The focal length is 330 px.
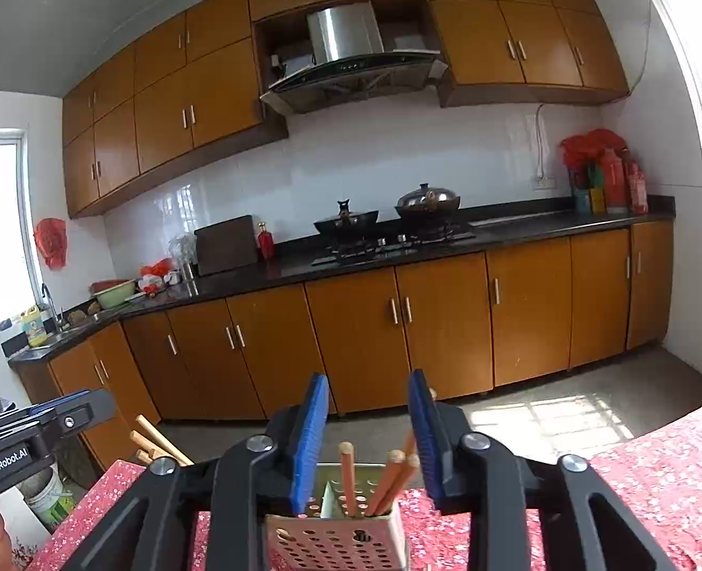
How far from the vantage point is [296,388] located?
148.3cm

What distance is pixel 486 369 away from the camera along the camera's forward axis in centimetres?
137.0

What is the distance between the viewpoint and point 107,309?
170.3cm

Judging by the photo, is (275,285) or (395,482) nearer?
(395,482)

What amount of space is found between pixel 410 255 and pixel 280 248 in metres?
0.887

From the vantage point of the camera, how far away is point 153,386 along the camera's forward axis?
5.279 ft

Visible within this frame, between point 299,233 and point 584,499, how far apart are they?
188.9 cm

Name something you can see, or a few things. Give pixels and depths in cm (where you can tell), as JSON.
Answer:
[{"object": "red flowered tablecloth", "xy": [662, 485]}, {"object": "perforated metal holder", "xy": [337, 544], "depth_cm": 22.2}]

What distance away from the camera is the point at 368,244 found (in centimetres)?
151.3

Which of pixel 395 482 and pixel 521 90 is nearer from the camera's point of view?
pixel 395 482

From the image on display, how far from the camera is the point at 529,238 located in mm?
1192

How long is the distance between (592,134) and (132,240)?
3.132 m

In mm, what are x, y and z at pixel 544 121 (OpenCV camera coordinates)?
(1140, -1001, 1545)

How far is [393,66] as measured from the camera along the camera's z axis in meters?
1.215

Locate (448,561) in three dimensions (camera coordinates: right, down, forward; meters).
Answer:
(0.100, 0.295, 0.247)

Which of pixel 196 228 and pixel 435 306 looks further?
pixel 196 228

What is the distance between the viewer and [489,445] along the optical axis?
0.244 feet

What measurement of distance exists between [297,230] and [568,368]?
5.422 ft
